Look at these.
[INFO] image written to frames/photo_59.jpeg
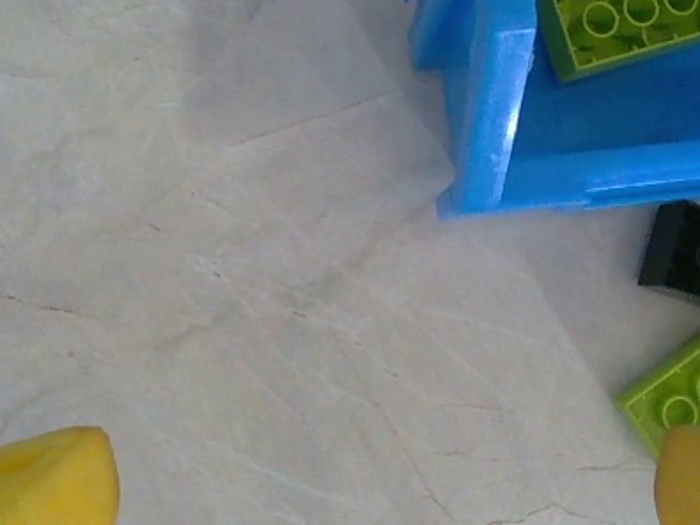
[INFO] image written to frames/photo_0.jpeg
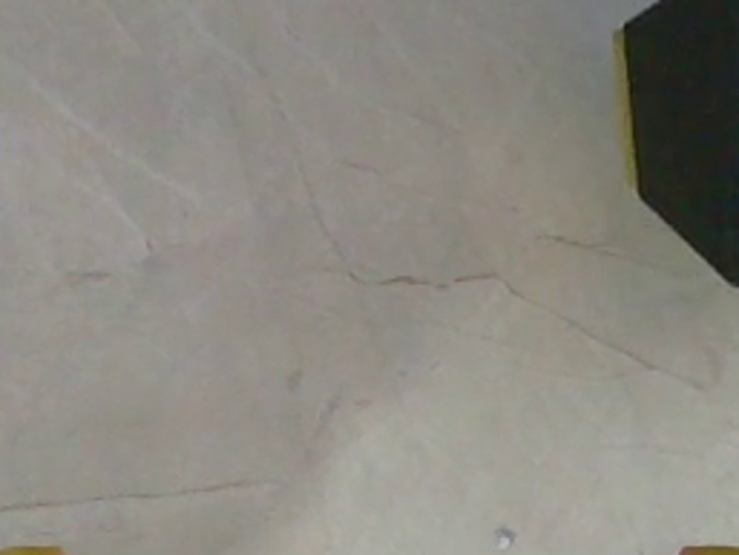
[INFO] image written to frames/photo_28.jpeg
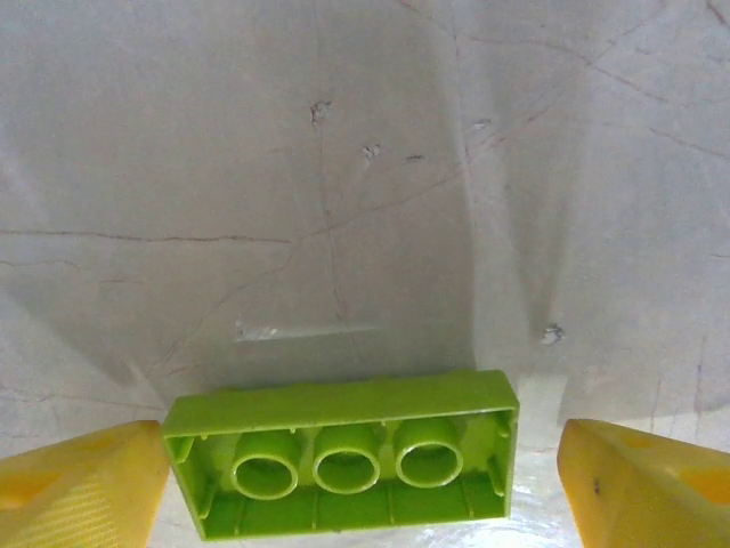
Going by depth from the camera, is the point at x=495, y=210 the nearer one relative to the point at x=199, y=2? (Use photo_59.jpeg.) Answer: yes
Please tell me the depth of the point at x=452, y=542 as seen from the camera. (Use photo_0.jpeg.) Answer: 26.3 cm
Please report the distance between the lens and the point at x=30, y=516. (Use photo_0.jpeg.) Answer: 24.3 cm
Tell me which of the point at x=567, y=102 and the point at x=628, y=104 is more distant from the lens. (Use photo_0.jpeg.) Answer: the point at x=567, y=102
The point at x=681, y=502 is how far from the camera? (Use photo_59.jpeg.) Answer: 8.8 cm
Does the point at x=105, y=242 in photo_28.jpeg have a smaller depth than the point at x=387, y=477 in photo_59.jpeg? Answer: yes
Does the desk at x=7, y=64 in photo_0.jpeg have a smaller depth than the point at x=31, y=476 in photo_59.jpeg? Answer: no
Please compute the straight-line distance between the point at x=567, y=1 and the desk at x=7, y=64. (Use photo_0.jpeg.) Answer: 14.2 cm
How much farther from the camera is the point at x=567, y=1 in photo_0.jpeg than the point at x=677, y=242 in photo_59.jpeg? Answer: 5.2 cm
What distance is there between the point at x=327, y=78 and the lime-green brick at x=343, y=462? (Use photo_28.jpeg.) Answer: 7.1 cm
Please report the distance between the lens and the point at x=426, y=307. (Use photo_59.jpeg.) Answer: 25.6 cm
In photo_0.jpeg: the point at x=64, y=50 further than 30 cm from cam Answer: no
